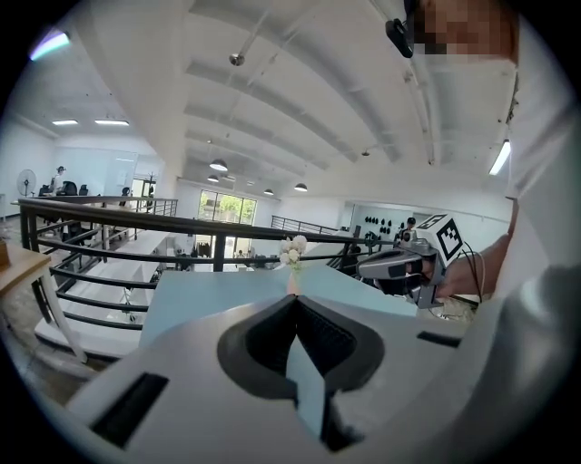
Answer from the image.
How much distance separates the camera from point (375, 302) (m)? About 0.663 m
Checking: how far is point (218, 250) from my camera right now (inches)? About 30.2 in
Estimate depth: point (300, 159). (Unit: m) About 5.165 m
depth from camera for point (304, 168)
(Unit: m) About 6.034 m
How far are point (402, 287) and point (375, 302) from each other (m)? About 0.620 m
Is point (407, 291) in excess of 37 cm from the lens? No
